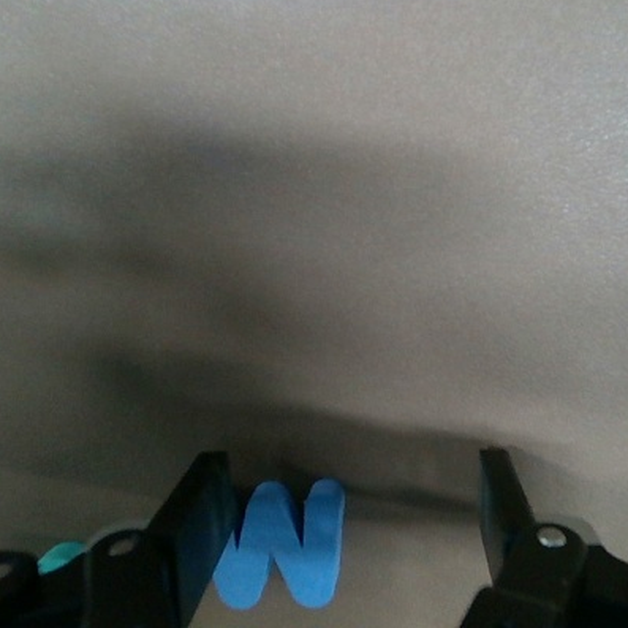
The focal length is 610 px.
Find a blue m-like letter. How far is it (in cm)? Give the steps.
Position in the image: (301, 541)
Edges: (228, 544), (340, 544)
Apparent span = 340 − 228 = 112 px
Physical span ≈ 2.8 cm
Distance = focal length × physical span ÷ apparent span = 610 × 2.8 ÷ 112 = 15.2 cm
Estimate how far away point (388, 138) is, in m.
0.15
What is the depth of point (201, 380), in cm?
15.8
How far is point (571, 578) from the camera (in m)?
0.10
